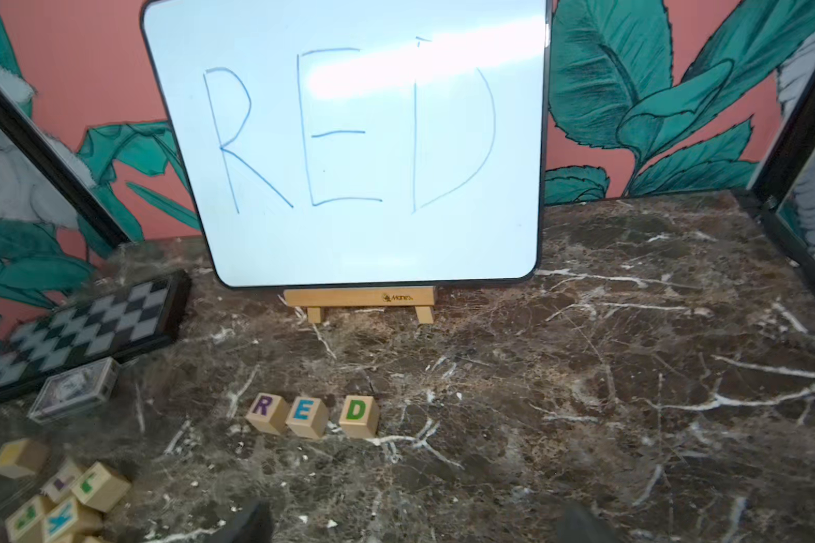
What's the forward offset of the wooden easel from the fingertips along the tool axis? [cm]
Approximately 33.1 cm
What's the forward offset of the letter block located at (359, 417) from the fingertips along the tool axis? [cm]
Approximately 21.0 cm
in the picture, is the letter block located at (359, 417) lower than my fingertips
No
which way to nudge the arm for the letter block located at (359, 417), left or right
Left
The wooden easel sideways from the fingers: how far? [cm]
4.2 cm to the left
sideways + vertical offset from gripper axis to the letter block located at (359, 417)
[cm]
5.5 cm to the left; 15.1 cm down
